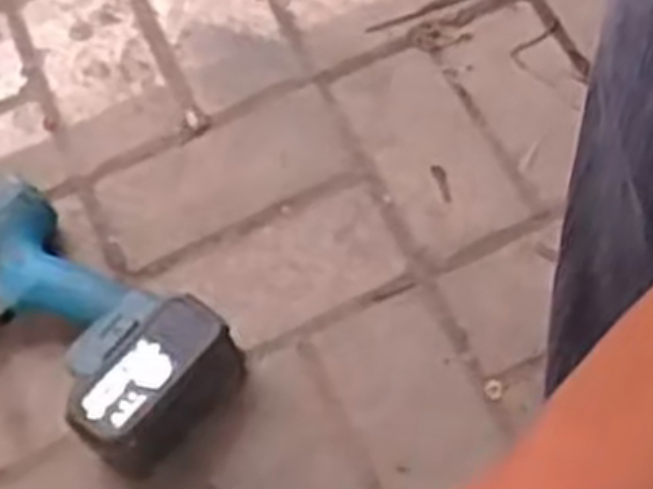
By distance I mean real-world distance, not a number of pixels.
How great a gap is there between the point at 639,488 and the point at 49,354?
558 millimetres

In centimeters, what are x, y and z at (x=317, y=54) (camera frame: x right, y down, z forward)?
(-0.7, -15.6, 100.9)

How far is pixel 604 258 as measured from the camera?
23.76 inches

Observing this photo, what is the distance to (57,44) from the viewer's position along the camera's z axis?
1047mm

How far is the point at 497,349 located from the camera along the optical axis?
871 millimetres

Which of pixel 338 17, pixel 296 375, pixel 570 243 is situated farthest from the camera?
pixel 338 17

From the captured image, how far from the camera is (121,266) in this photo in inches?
37.22

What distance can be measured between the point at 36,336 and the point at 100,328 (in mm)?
83

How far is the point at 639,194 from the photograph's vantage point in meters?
0.542

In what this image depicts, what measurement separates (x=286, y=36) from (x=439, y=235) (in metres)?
0.225

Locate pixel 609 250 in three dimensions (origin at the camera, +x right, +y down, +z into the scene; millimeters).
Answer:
(140, 3, 601)

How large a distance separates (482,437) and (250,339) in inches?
7.06

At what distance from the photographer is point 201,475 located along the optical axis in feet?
2.824

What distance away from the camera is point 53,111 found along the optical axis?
1017mm

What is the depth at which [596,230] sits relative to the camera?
597mm

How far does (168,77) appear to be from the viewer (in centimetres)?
100.9

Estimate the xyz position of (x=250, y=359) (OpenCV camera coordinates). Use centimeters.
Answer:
(-5.2, 8.0, 89.0)

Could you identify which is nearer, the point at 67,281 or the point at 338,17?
the point at 67,281

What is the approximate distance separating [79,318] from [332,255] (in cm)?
18.4

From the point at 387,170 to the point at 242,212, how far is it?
0.378ft

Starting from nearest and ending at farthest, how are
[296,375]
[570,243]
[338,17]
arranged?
[570,243]
[296,375]
[338,17]

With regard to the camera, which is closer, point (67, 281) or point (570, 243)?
point (570, 243)
